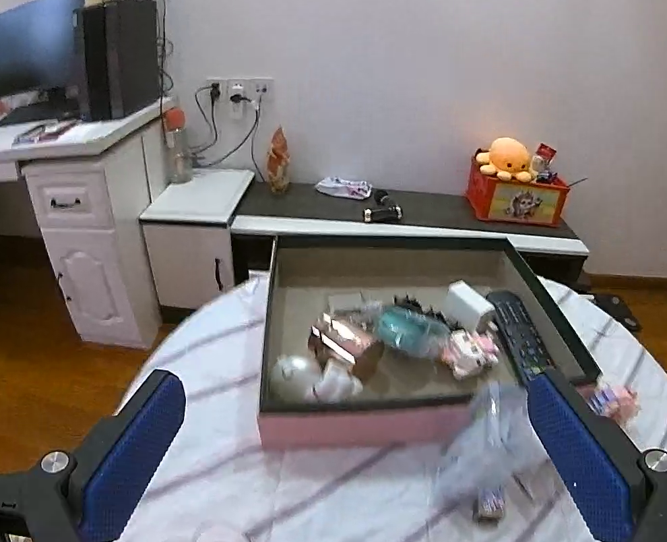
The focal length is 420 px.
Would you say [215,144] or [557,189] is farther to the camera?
[215,144]

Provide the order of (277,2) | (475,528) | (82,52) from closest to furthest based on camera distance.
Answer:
(475,528) → (82,52) → (277,2)

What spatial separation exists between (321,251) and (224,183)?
1.010 m

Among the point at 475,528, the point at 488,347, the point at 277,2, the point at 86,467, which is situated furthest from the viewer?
the point at 277,2

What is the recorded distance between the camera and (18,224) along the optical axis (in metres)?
1.634

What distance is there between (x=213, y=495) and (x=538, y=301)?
35.2cm

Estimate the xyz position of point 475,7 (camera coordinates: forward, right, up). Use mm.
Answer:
(1110, 461, 867)

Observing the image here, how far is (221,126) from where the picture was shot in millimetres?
1374

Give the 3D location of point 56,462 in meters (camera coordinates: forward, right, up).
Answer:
(0.065, -0.057, -0.040)

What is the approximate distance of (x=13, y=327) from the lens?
1.271 meters

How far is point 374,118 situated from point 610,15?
100.2 cm

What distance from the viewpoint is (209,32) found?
119.1 centimetres

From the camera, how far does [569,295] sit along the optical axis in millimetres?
468

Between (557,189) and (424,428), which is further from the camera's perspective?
(557,189)

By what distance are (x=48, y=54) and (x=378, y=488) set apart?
1.599m

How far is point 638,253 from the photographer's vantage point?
159.2cm

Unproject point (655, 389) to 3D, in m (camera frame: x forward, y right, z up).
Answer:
(0.328, 0.337, -0.131)

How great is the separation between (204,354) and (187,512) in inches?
6.25

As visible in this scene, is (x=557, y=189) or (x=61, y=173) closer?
(x=61, y=173)

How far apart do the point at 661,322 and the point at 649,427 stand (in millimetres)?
1707

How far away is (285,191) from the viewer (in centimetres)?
141.3

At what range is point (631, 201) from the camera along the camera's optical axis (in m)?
1.452

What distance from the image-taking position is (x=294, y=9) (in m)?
1.148
